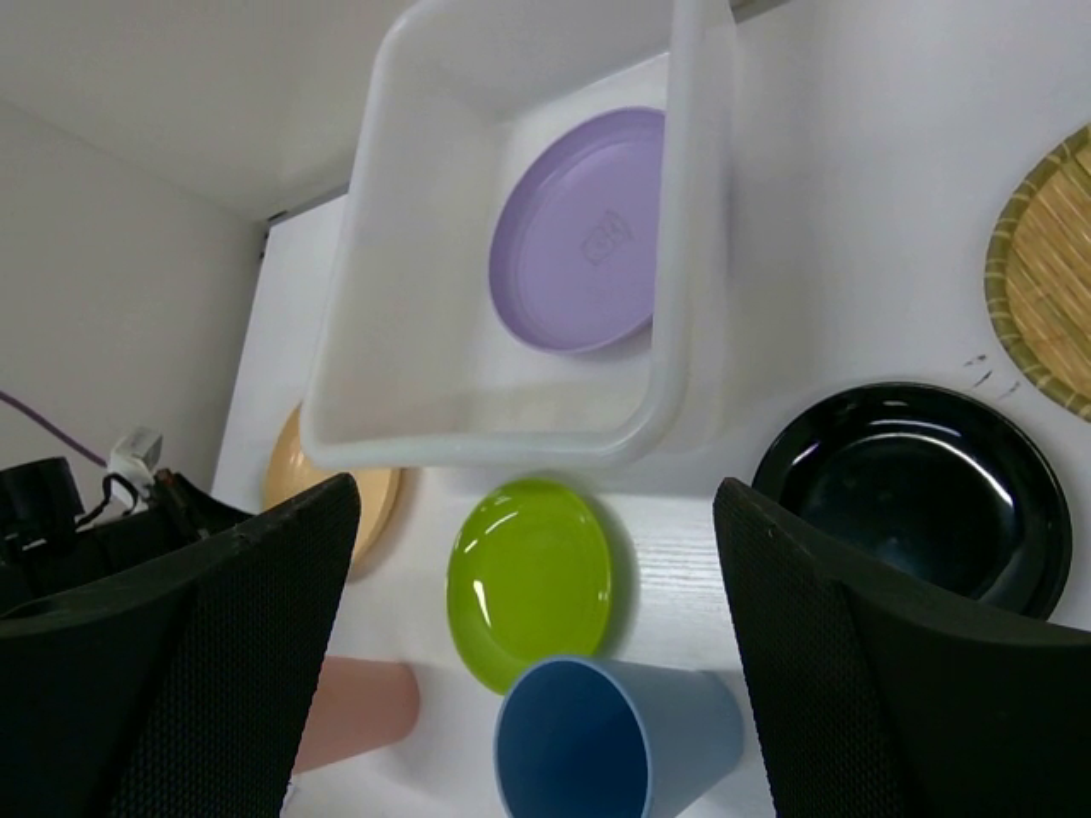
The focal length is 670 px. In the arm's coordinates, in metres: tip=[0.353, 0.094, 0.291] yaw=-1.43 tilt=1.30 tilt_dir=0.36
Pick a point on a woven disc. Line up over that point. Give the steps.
Woven disc: at (1040, 251)
Going straight down, the gripper lands at: (869, 584)
Error right in the image ≈ 0.109 m
Error up in the image ≈ 0.153 m
Image right, in the arm's axes = (cos(yaw), sin(yaw)) = (cos(-1.43), sin(-1.43)) = (0.140, -0.990)
Image up, in the arm's axes = (-sin(yaw), cos(yaw)) = (0.990, 0.140)
Move = error right · image right + error up · image up = 0.109 · (0.140, -0.990) + 0.153 · (0.990, 0.140) = (0.167, -0.086) m
New position = tip + move = (0.353, 0.094) + (0.167, -0.086) = (0.520, 0.008) m
Distance to move = √(0.167² + (-0.086)²) = 0.188 m
Lined up already (within 0.02 m)? 0.188 ≥ 0.02, so no
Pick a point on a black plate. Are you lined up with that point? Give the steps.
Black plate: at (911, 472)
Going straight down, the gripper lands at: (869, 584)
Error right in the image ≈ 0.031 m
Error up in the image ≈ 0.053 m
Image right, in the arm's axes = (cos(yaw), sin(yaw)) = (cos(-1.43), sin(-1.43)) = (0.140, -0.990)
Image up, in the arm's axes = (-sin(yaw), cos(yaw)) = (0.990, 0.140)
Move = error right · image right + error up · image up = 0.031 · (0.140, -0.990) + 0.053 · (0.990, 0.140) = (0.057, -0.023) m
New position = tip + move = (0.353, 0.094) + (0.057, -0.023) = (0.410, 0.071) m
Distance to move = √(0.057² + (-0.023)²) = 0.061 m
Lined up (within 0.02 m)? 0.061 ≥ 0.02, so no
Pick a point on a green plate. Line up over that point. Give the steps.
Green plate: at (532, 566)
Going straight down, the gripper lands at: (869, 584)
Error right in the image ≈ -0.223 m
Error up in the image ≈ 0.024 m
Image right, in the arm's axes = (cos(yaw), sin(yaw)) = (cos(-1.43), sin(-1.43)) = (0.140, -0.990)
Image up, in the arm's axes = (-sin(yaw), cos(yaw)) = (0.990, 0.140)
Move = error right · image right + error up · image up = -0.223 · (0.140, -0.990) + 0.024 · (0.990, 0.140) = (-0.007, 0.224) m
New position = tip + move = (0.353, 0.094) + (-0.007, 0.224) = (0.346, 0.318) m
Distance to move = √((-0.007)² + 0.224²) = 0.224 m
Lined up already (within 0.02 m)? 0.224 ≥ 0.02, so no
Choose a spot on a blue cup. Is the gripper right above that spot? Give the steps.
Blue cup: at (619, 740)
Going straight down, the gripper lands at: (869, 584)
Error right in the image ≈ -0.128 m
Error up in the image ≈ -0.080 m
Image right, in the arm's axes = (cos(yaw), sin(yaw)) = (cos(-1.43), sin(-1.43)) = (0.140, -0.990)
Image up, in the arm's axes = (-sin(yaw), cos(yaw)) = (0.990, 0.140)
Move = error right · image right + error up · image up = -0.128 · (0.140, -0.990) + (-0.080) · (0.990, 0.140) = (-0.097, 0.116) m
New position = tip + move = (0.353, 0.094) + (-0.097, 0.116) = (0.256, 0.210) m
Distance to move = √((-0.097)² + 0.116²) = 0.151 m
Lined up (within 0.02 m)? 0.151 ≥ 0.02, so no
